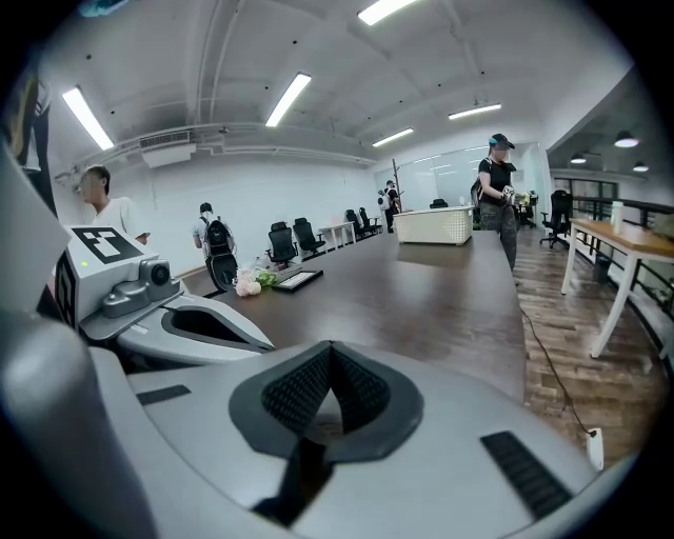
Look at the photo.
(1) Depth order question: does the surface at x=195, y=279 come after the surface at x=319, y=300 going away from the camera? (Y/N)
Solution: Y
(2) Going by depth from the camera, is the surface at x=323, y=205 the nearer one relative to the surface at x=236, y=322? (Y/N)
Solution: N
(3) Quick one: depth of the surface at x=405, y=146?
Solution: Approx. 4.1 m
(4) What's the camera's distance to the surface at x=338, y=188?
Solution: Approx. 4.6 m
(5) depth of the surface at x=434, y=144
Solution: Approx. 3.4 m
